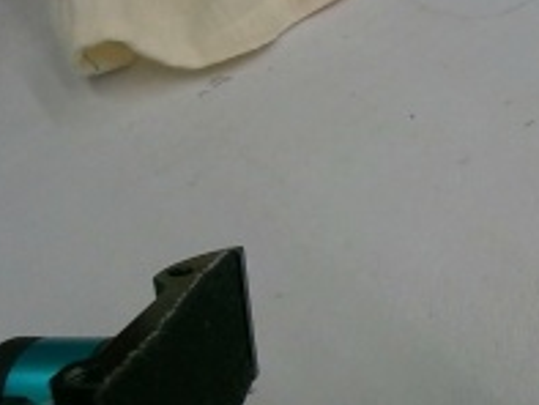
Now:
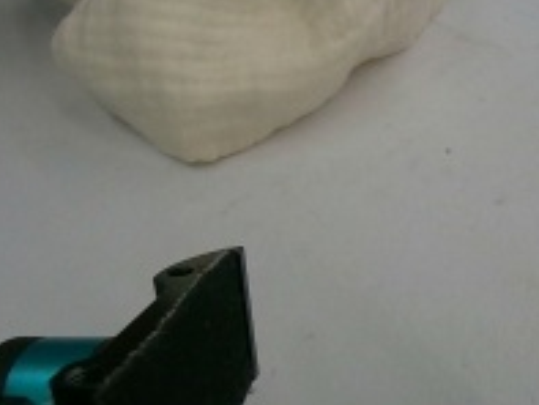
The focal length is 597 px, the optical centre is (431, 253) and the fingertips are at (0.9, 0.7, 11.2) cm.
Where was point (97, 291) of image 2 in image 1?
[71, 268]
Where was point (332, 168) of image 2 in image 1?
[297, 135]
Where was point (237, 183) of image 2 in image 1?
[203, 153]
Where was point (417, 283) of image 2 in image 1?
[386, 242]
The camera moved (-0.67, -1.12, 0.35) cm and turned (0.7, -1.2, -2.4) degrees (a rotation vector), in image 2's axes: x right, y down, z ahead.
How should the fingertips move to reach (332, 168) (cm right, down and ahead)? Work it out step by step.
Same point in image 1: (297, 135)
Lens distortion: small
Corrected for the turn = (297, 135) rotated by (-0.7, 1.2, 2.4) degrees = (315, 138)
Disparity in y = 138 − 168 = -30 px
Pixels from centre = 138 − 253 = -115 px
Depth = (focal length × move down − pixels from centre × move ahead) / disparity = (597 × (-1.12) − (-115) × 0.35) / (-30) = (-668.64 − (-40.25)) / (-30) = -628.39 / (-30) = 20.9 cm
Right of the camera = (x − centre x) × depth / focal length = (332 − 431) × 20.9 / 597 = -3.5 cm
Down from the camera = (y − centre y) × depth / focal length = (168 − 253) × 20.9 / 597 = -3.0 cm
Offset = (right, down, depth) − fingertips = (-3.5, -3.0, 20.9) − (0.9, 0.7, 11.2) = (-4.4, -3.7, 9.7) cm
Between the fingers? no
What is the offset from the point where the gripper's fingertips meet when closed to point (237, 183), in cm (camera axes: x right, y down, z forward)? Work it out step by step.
Same point in image 1: (203, 153)
Lens distortion: small
Corrected for the turn = (203, 153) rotated by (-0.7, 1.2, 2.4) degrees = (222, 152)
Disparity in y = 152 − 183 = -31 px
Pixels from centre = 152 − 253 = -101 px
Depth = (focal length × move down − pixels from centre × move ahead) / disparity = (597 × (-1.12) − (-101) × 0.35) / (-31) = (-668.64 − (-35.35)) / (-31) = -633.29 / (-31) = 20.4 cm
Right of the camera = (x − centre x) × depth / focal length = (237 − 431) × 20.4 / 597 = -6.6 cm
Down from the camera = (y − centre y) × depth / focal length = (183 − 253) × 20.4 / 597 = -2.4 cm
Offset = (right, down, depth) − fingertips = (-6.6, -2.4, 20.4) − (0.9, 0.7, 11.2) = (-7.5, -3.1, 9.2) cm
Between the fingers? no
